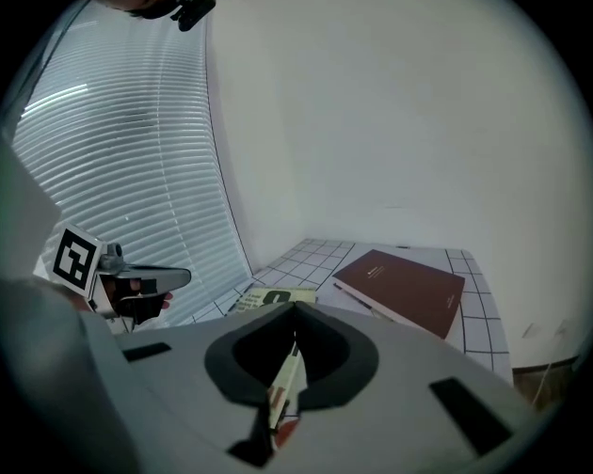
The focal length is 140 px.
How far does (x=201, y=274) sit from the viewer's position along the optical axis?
35.9cm

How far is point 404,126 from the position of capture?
0.871 feet

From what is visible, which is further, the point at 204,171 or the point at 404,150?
the point at 204,171

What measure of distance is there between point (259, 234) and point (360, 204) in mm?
352

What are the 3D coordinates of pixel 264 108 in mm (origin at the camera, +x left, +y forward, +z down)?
(124, 436, -505)

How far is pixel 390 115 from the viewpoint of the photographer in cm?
27.3

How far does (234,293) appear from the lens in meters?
0.365

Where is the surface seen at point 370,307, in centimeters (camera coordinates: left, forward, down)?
(-13.8, 23.5, 13.2)

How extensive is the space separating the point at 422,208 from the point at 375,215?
0.476 ft

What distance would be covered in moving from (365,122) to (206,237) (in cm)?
57.4

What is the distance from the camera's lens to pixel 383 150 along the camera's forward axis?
330 mm

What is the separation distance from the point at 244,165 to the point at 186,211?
8.55 inches

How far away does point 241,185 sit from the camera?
40.1 centimetres

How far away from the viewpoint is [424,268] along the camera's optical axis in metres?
0.238

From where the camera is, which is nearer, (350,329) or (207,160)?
(350,329)

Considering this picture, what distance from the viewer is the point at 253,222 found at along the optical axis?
0.441m

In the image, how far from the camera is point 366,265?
30.9 cm

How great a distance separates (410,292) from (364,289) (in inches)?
3.32

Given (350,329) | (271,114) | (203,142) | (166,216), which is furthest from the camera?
(271,114)

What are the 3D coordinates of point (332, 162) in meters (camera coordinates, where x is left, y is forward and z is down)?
(-0.124, 0.443, -0.255)

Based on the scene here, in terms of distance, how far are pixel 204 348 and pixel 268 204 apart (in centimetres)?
47.1

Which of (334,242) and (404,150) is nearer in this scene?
(404,150)

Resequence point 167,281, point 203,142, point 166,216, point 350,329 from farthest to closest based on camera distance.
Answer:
point 203,142 > point 166,216 > point 167,281 > point 350,329
